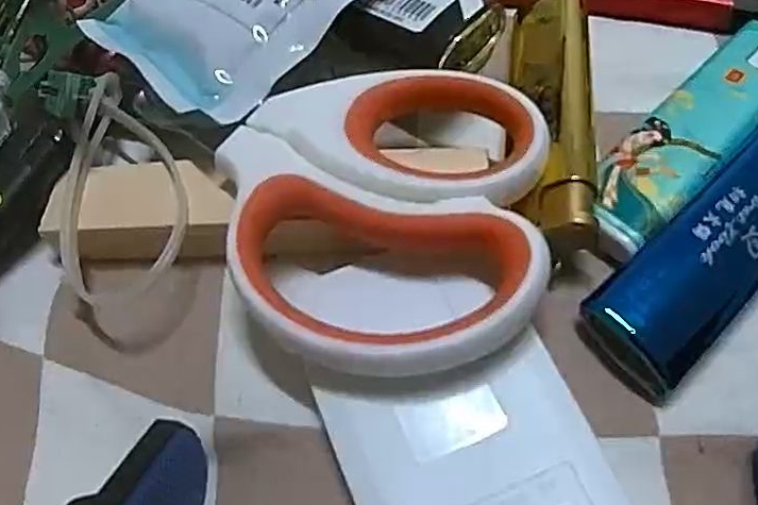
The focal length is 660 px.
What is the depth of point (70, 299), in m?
0.117
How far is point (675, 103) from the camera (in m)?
0.141
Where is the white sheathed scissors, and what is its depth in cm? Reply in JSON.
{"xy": [307, 158], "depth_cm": 11.6}
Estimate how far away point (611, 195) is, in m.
0.128
